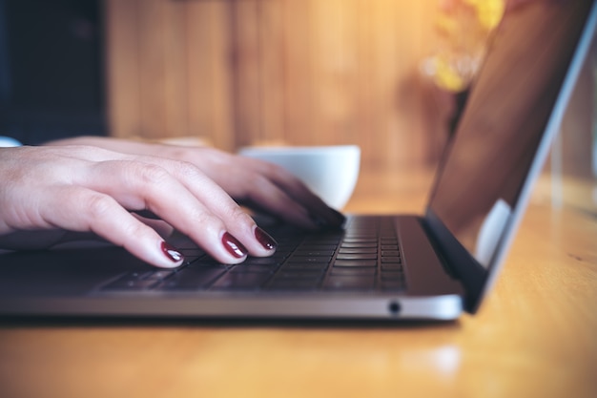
So is the white coffee cup @ (317, 167) further from the camera than 30 cm, would you say? Answer yes or no. yes
Tell me the distance from the camera to the laptop keyboard @ (291, 264). I need it in cm. Round it. 38 cm
What's the depth of the spot at (264, 319) in this frame? I need it in cm. Round it. 34 cm
In terms of distance from the camera, does the spot at (113, 182) exceed the spot at (64, 312)? Answer yes or no. yes
For this image, determine the depth of the spot at (238, 255). I need it in cm. Round it. 39 cm
